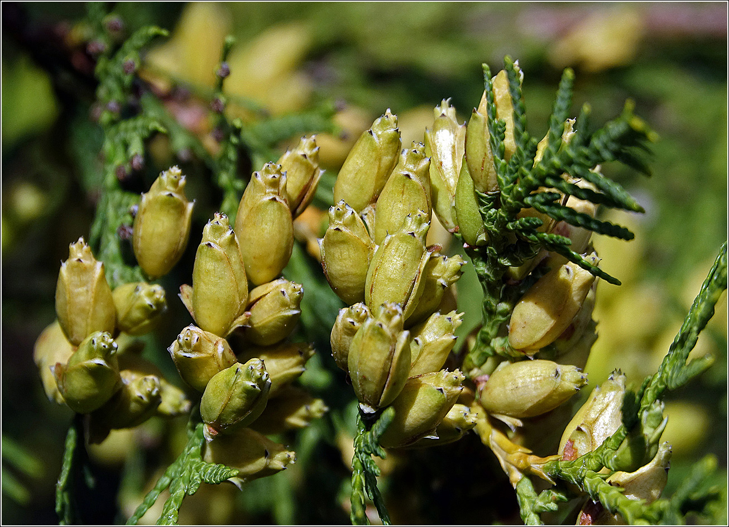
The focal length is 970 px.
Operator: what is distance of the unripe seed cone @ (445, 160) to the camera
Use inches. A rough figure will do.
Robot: The unripe seed cone @ (445, 160) sits about 4 in away.
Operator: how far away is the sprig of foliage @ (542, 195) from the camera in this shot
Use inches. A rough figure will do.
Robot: Around 3 in.
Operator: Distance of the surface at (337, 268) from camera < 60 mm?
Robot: No
